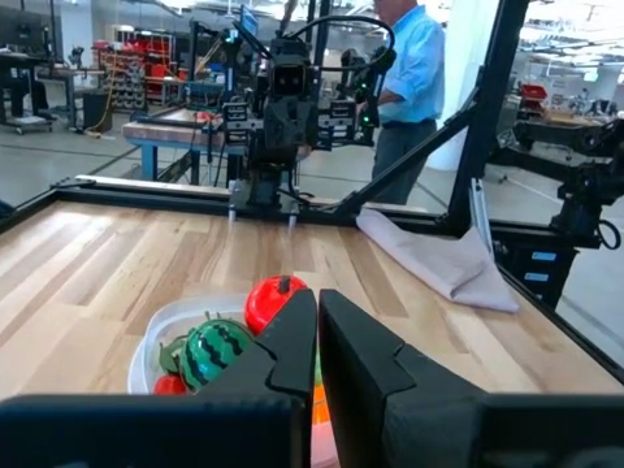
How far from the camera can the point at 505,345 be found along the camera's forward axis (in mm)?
467

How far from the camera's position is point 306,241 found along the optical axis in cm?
68.5

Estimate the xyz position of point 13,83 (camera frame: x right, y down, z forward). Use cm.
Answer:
(-331.3, -167.0, 444.5)

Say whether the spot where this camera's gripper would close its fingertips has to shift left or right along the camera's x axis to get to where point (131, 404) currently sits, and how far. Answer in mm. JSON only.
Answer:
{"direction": "left", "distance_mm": 18}

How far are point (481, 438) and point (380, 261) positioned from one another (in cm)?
61.2

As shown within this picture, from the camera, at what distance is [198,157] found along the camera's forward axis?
1.958 metres

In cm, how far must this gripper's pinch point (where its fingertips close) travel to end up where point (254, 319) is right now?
22.1

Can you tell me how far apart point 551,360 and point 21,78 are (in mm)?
5625

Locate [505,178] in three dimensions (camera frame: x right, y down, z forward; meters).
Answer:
(1.874, -0.537, 4.217)

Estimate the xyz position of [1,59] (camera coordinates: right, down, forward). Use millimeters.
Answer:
(-3338, -1885, 4301)

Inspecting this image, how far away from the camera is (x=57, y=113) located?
15.691 feet

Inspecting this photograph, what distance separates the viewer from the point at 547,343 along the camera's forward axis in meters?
0.483

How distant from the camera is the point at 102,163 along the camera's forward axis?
13.079 ft

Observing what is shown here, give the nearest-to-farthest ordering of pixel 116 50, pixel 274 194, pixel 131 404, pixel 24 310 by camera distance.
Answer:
pixel 131 404, pixel 24 310, pixel 274 194, pixel 116 50

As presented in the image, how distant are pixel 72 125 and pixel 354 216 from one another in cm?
509.2

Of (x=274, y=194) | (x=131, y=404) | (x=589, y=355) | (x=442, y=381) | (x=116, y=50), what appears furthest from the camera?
(x=116, y=50)

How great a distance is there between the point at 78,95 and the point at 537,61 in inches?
189.25

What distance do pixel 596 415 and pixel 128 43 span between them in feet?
17.082

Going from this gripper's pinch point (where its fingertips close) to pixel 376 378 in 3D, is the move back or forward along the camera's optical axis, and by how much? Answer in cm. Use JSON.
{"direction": "back", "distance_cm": 4.6}

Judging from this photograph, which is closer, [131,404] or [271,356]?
[131,404]

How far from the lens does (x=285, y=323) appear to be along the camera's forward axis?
84mm

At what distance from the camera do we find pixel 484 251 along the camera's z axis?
68.0cm

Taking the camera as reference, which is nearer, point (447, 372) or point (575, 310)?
point (447, 372)

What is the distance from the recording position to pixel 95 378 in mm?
330

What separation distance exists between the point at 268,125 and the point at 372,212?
9.69 inches

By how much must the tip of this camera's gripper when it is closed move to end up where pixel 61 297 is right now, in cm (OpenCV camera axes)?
(-27.2, 4.7, 32.3)

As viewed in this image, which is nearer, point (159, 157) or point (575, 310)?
point (159, 157)
